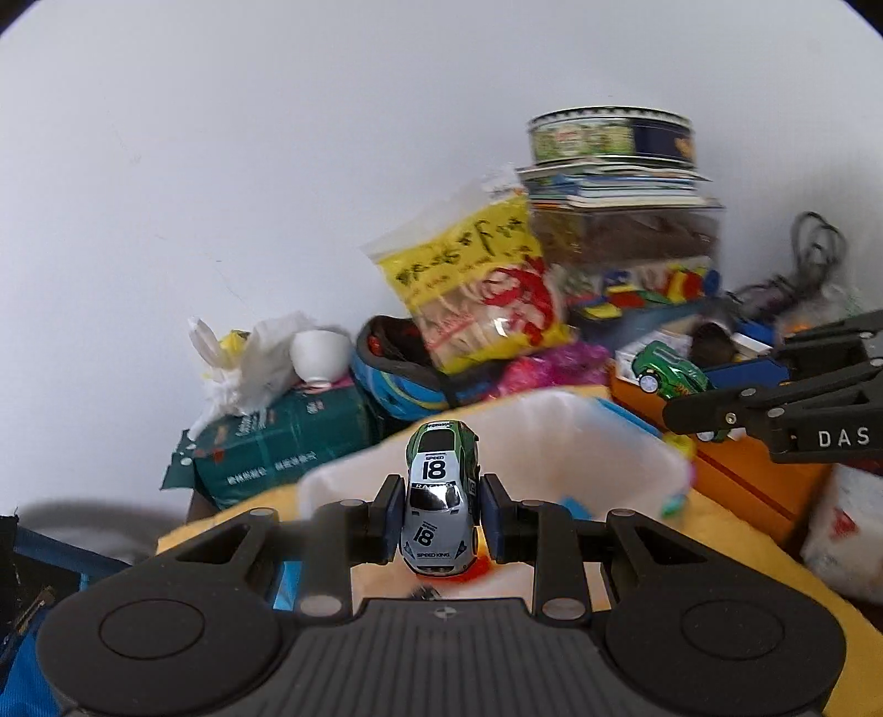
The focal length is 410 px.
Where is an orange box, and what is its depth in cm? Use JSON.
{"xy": [734, 469], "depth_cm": 35.1}
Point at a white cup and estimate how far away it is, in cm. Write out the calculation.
Location: (320, 356)
Edge pixels: (291, 358), (351, 358)
Span in pixels = 351 - 291 = 60 px
Real span ~ 9.1 cm
Depth = focal length * real span / span in pixels = 410 * 9.1 / 60 = 62.2 cm
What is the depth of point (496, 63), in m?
0.528
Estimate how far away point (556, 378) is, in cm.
56.7
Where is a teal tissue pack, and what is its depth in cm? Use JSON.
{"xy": [276, 440], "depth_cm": 51.5}
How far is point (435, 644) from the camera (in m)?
0.053
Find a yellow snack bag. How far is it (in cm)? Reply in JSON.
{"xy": [480, 287], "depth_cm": 57.2}
